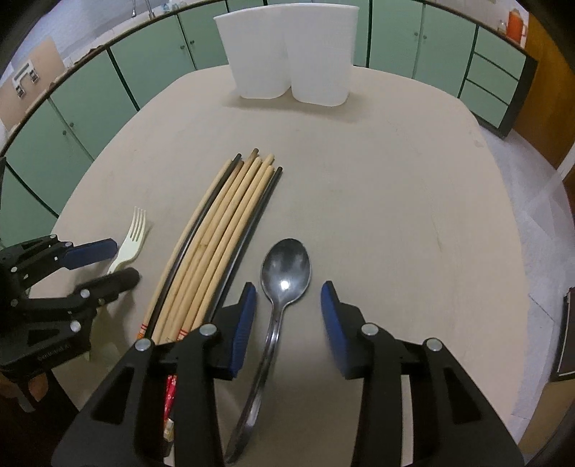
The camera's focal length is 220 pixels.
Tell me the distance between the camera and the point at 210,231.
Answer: Approx. 15.1 cm.
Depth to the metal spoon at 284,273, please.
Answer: Approx. 12.6 cm.
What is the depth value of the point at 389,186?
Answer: Approx. 15.4 cm.
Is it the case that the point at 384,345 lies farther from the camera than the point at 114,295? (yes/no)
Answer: No.
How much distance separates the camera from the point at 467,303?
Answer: Approx. 9.8 cm.
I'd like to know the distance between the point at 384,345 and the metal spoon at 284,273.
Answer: Approx. 7.2 cm.
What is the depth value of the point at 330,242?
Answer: Approx. 14.1 cm.
